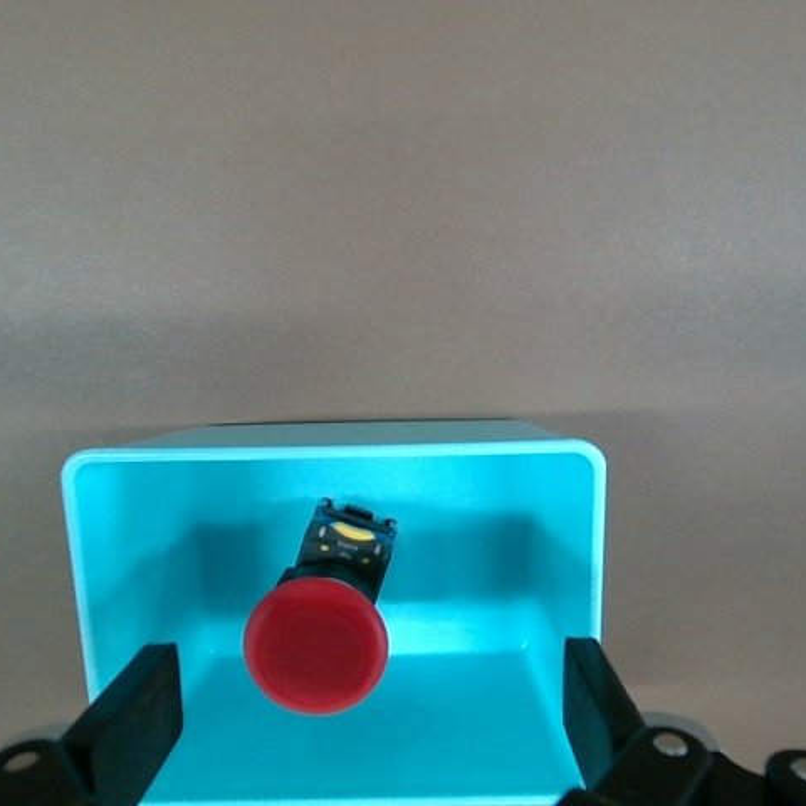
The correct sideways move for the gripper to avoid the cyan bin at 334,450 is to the right.
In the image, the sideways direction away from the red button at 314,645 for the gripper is right.
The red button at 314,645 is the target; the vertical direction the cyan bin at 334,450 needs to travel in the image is down.
